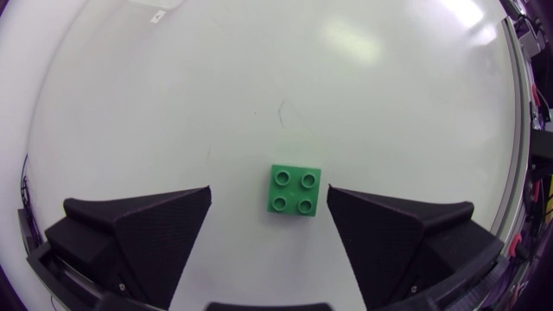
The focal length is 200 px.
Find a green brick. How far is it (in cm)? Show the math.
Location: (294, 187)
Opposite edges: (270, 187), (318, 193)
Apparent size = sqrt((318 - 270)^2 + (193 - 187)^2) = 48 px
Real size: about 3.2 cm
Depth = focal length * real size / apparent size = 200 * 3.2 / 48 = 13.3 cm
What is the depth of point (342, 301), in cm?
12.4
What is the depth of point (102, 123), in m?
0.168
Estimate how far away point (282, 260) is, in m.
0.135
